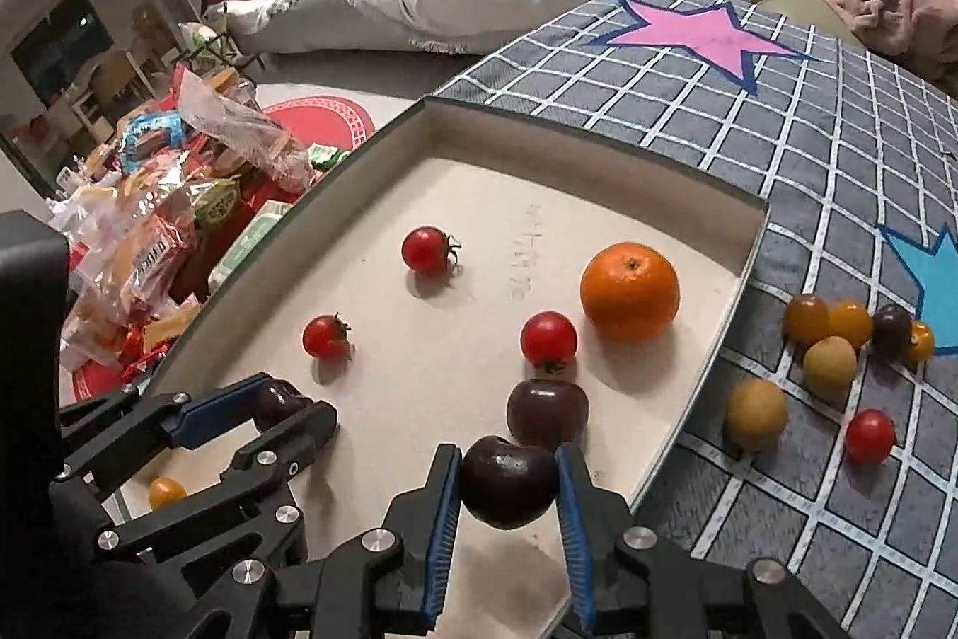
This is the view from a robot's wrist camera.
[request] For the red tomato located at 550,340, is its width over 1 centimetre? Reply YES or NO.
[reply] YES.
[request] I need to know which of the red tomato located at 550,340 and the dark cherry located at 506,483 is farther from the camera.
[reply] red tomato
